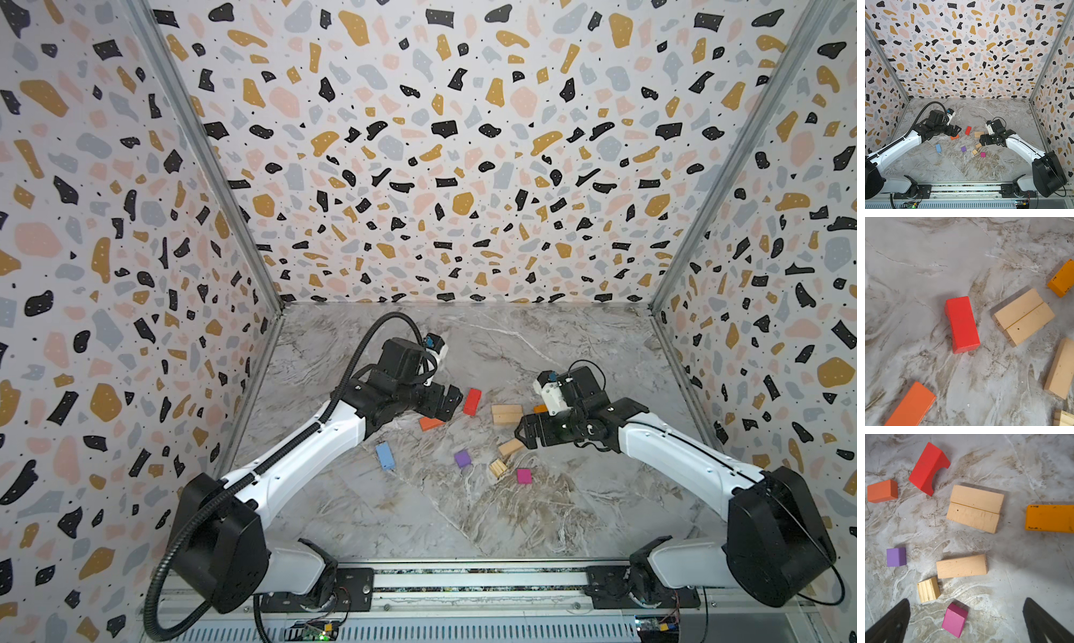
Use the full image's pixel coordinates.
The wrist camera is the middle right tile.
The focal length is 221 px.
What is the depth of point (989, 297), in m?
0.320
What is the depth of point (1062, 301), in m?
0.339
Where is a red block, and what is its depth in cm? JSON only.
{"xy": [962, 325], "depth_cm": 26.8}
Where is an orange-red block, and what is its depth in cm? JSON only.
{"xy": [908, 413], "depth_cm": 24.2}
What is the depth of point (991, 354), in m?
0.294
